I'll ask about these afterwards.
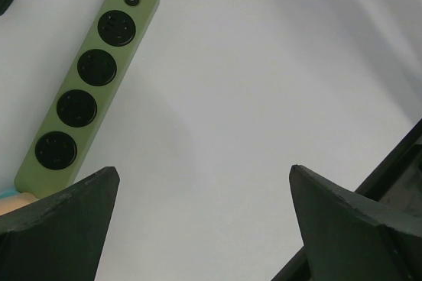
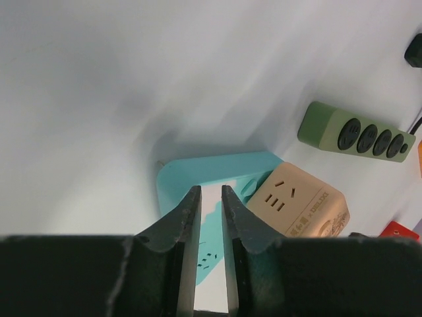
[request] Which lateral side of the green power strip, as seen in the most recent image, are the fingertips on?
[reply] left
